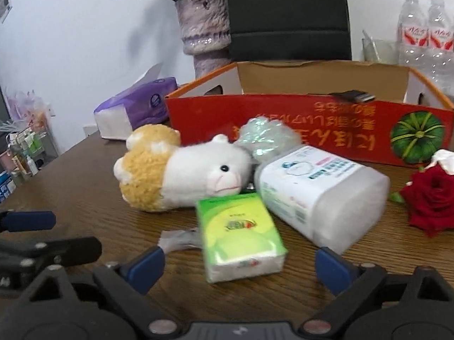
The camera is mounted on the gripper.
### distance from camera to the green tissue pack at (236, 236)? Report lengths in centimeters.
16.4

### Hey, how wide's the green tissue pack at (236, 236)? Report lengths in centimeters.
4.9

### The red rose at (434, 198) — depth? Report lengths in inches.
6.0

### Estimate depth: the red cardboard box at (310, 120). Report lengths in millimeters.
247

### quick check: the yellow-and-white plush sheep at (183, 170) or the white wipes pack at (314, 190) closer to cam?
white wipes pack

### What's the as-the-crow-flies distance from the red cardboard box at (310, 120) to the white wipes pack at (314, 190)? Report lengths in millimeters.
112

